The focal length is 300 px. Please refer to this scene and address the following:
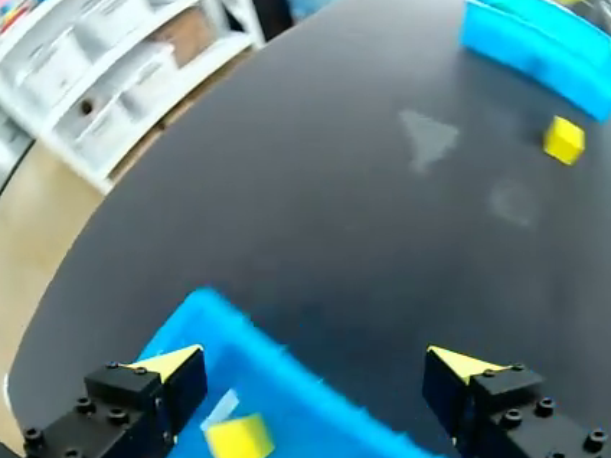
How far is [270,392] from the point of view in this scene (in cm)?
18.9

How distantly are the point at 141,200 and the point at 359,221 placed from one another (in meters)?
0.217

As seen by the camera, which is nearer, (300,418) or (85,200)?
(300,418)

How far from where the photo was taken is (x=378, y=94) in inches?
11.18

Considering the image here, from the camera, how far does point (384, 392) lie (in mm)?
177

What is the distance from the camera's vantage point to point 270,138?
0.281m

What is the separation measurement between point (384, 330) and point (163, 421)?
0.159 metres

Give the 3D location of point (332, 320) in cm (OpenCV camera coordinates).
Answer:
(1.8, 6.3, 20.4)

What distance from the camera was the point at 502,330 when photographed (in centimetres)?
17.6

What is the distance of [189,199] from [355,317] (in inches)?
7.12

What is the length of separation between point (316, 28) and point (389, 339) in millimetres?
398

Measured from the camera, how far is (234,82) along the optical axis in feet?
1.089

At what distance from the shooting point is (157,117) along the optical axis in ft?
4.164

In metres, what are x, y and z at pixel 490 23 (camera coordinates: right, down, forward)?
(0.213, -0.244, 0.245)

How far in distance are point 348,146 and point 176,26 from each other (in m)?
1.467

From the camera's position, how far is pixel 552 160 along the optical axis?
8.70 inches

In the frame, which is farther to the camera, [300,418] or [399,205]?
[399,205]

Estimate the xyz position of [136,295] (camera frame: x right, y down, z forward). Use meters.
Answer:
(-0.152, 0.058, 0.236)

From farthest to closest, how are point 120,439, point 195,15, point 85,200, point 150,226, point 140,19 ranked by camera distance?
point 85,200 > point 195,15 > point 140,19 > point 150,226 > point 120,439

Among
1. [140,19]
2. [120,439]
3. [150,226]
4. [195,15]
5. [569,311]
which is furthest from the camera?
[195,15]

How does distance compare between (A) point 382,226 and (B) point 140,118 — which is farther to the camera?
(B) point 140,118

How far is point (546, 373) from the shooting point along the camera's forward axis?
6.04 inches

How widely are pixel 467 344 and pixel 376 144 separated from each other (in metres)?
0.181
